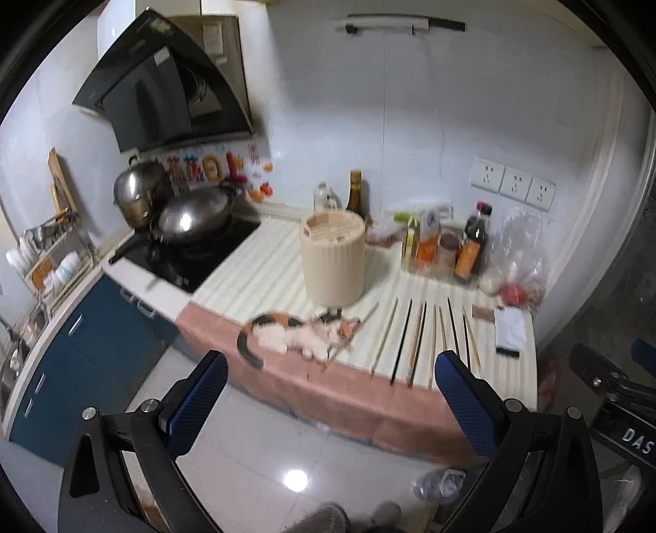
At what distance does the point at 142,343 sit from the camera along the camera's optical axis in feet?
3.773

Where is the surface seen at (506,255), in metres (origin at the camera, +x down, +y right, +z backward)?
(-0.058, 0.444, -0.514)

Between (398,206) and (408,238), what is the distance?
5.50 inches

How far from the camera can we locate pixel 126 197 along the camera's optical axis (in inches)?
29.04

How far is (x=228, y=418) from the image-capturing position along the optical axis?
108.0 centimetres

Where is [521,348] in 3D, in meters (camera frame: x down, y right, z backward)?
(0.178, 0.484, -0.480)

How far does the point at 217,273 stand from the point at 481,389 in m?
0.787

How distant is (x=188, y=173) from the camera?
3.242ft

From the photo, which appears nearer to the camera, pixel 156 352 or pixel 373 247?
pixel 373 247

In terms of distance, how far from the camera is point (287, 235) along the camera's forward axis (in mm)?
858

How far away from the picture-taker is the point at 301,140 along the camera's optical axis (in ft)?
2.298

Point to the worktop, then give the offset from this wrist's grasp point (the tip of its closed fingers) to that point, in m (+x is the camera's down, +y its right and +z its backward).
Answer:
[262, 267], offset (-0.069, -0.205, -0.620)

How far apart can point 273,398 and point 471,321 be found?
58.2cm

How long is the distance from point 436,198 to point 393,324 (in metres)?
0.386

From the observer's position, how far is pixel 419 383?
1.552 ft

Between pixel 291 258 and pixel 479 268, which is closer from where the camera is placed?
pixel 479 268

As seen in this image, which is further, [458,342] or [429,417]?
[458,342]

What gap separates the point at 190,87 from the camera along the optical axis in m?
0.517
